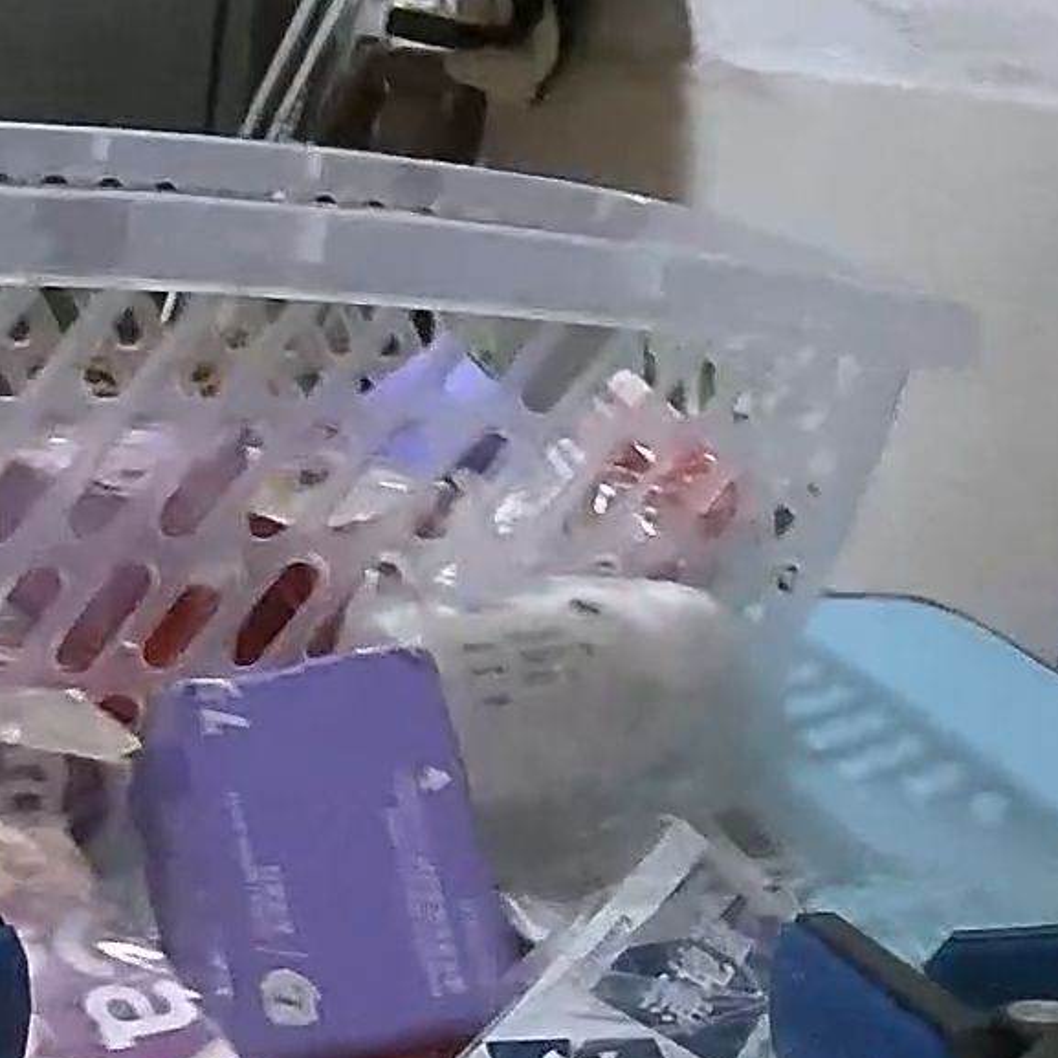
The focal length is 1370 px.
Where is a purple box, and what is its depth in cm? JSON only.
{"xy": [329, 915], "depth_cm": 17.3}
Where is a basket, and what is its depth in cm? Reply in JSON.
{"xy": [96, 411], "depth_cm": 22.0}
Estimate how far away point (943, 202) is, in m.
0.946
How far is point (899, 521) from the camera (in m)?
1.024
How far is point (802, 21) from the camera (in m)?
1.067
